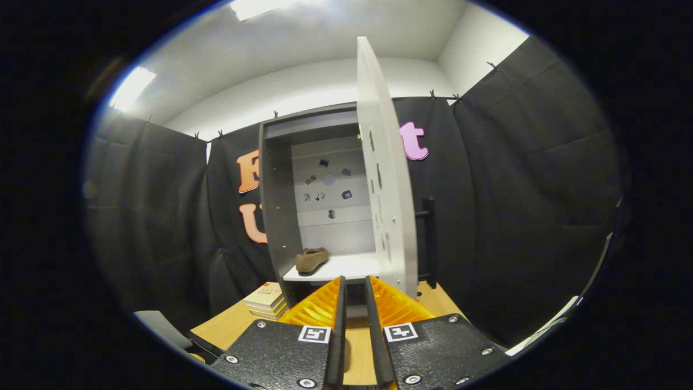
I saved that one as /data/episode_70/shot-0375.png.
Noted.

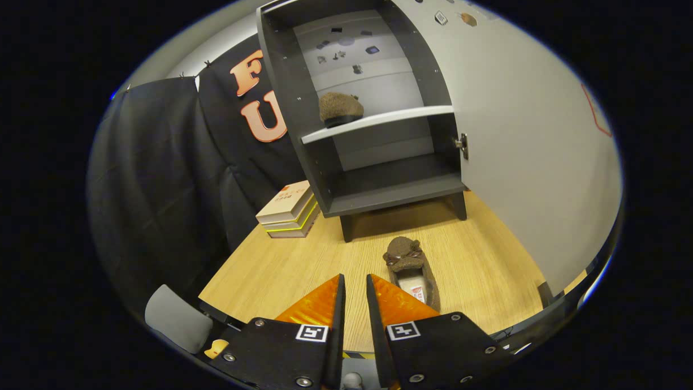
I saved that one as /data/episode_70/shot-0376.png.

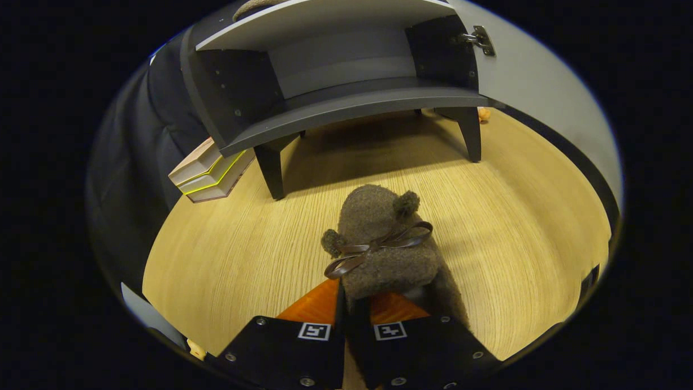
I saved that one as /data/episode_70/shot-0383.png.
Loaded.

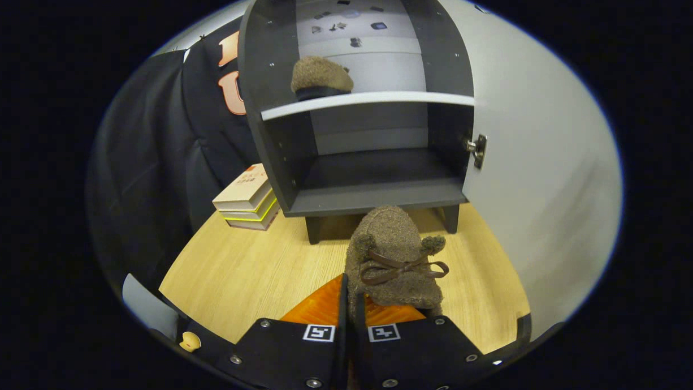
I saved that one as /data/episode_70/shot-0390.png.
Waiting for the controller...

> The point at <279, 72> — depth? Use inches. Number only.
10.1
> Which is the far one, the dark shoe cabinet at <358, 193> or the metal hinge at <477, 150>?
dark shoe cabinet
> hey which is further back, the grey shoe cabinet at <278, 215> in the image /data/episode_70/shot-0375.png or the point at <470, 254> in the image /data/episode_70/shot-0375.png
point at <470, 254> in the image /data/episode_70/shot-0375.png
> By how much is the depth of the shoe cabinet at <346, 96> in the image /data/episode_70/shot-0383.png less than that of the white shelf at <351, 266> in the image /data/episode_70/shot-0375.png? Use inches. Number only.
14.7
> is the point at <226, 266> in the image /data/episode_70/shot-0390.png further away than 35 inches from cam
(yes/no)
No.
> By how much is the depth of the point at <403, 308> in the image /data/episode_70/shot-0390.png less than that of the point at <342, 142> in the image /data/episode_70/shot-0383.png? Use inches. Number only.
11.5
